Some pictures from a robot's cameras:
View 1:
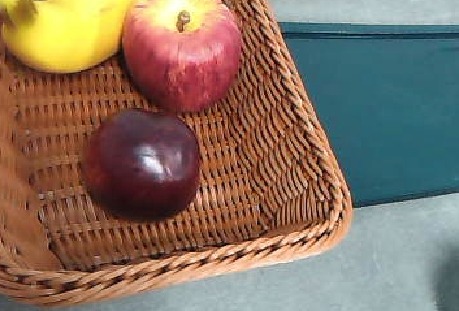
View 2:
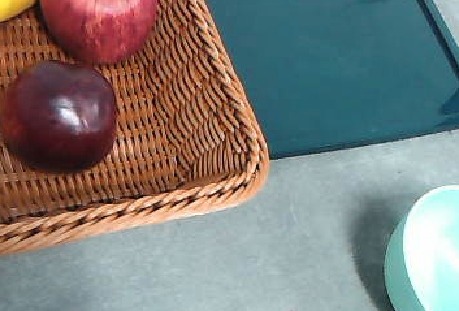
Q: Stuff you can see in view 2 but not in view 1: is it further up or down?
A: down
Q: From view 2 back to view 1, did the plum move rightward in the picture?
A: yes
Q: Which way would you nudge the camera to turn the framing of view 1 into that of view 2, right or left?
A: right
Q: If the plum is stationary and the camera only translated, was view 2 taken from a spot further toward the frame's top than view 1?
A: no
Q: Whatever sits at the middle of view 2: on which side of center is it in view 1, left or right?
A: right
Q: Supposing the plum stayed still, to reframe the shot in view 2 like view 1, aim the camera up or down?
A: up
